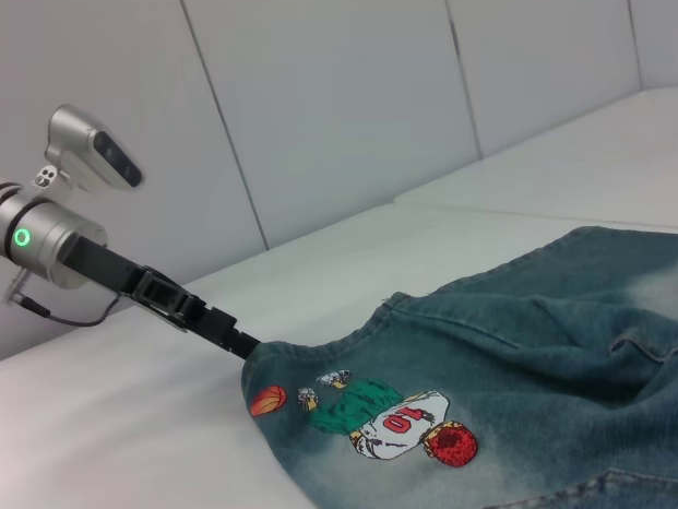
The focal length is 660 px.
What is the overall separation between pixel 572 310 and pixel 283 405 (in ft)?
0.646

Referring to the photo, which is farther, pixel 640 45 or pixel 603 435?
pixel 640 45

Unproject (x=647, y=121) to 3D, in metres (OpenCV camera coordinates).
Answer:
(0.457, -0.196, 0.982)

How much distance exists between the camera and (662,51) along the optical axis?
114.5 cm

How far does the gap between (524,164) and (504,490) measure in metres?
0.723

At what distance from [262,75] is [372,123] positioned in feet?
0.592

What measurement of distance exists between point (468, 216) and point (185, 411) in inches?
16.75

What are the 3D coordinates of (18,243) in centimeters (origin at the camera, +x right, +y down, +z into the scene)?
(-22.8, -0.8, 47.7)

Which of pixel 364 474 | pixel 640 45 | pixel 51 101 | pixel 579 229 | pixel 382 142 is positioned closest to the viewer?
pixel 364 474

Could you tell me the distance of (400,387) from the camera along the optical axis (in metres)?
0.425

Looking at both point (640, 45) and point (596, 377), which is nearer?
point (596, 377)

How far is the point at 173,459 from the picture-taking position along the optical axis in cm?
45.6

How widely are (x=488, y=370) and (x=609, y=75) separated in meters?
0.935

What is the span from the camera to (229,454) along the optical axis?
439mm

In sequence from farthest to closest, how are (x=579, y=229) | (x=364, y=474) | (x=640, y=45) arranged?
1. (x=640, y=45)
2. (x=579, y=229)
3. (x=364, y=474)

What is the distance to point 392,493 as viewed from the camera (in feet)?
1.095

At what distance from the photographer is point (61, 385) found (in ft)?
2.171

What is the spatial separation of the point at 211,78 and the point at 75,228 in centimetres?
45.2

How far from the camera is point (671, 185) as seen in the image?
2.251ft

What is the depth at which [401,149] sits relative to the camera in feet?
3.322

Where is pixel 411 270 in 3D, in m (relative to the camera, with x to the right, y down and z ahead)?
(0.074, 0.016, 0.674)

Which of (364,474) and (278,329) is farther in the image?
(278,329)

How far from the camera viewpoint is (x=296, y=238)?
0.955 metres
